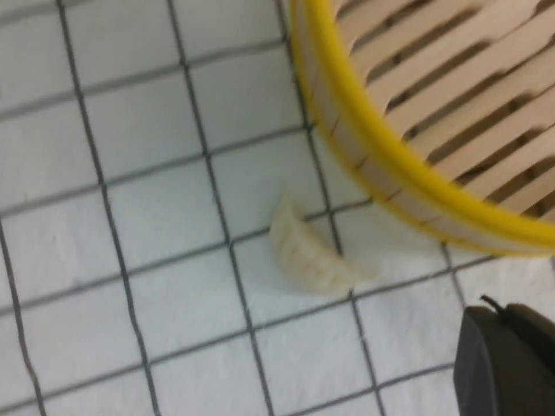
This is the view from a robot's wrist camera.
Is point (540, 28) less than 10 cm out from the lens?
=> no
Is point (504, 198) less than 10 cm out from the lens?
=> no
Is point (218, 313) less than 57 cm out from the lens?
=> yes
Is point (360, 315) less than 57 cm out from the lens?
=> yes
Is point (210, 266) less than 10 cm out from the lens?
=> no
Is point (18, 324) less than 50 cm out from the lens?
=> yes
